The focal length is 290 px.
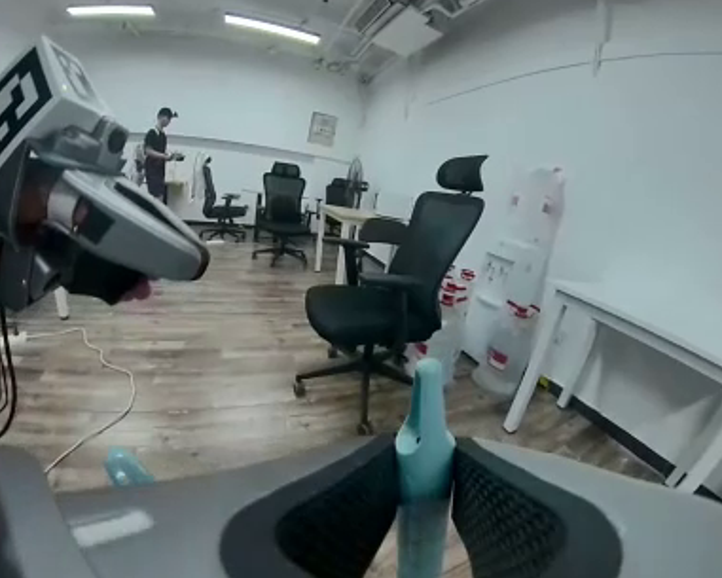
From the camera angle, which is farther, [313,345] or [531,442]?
[313,345]

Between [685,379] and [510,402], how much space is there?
871 millimetres

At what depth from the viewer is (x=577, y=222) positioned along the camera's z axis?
126.9cm

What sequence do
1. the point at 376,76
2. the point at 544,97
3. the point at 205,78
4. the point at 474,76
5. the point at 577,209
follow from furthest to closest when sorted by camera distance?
the point at 376,76 > the point at 205,78 > the point at 474,76 > the point at 544,97 > the point at 577,209

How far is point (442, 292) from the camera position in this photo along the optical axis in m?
1.376

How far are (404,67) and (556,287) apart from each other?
12.602ft

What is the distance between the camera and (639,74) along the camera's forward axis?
841 mm

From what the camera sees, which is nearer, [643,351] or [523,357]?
[643,351]

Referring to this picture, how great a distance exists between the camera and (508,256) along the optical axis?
57.34 inches

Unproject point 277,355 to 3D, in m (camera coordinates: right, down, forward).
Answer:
(-0.464, 0.358, 1.566)

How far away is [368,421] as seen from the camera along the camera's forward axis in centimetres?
109.3

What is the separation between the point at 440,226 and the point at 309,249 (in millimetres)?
2869

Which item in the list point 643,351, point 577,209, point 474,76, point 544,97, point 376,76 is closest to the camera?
point 643,351

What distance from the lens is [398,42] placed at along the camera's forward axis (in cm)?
262.8

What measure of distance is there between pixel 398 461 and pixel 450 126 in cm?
289.3

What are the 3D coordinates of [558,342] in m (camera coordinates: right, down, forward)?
(1.112, 0.301, 1.361)

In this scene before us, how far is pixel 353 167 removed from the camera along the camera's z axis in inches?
151.74

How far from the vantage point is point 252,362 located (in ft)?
4.846

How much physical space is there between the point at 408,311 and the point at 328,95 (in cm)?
466.9

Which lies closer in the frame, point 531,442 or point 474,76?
point 531,442

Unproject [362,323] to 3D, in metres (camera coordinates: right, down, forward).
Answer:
(0.005, 0.124, 1.043)

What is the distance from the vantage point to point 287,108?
13.940 feet

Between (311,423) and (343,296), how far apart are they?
559 millimetres
